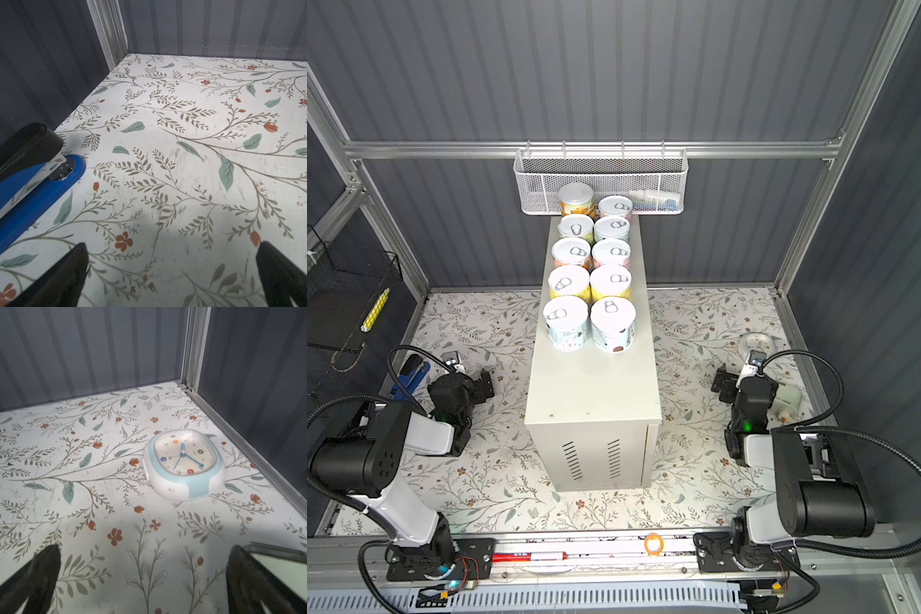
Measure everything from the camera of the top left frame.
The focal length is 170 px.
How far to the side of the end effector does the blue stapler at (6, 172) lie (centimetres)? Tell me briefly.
12.8 centimetres left.
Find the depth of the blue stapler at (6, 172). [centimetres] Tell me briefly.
I'd estimate 13.3 centimetres.
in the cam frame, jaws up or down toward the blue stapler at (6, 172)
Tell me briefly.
Go up.
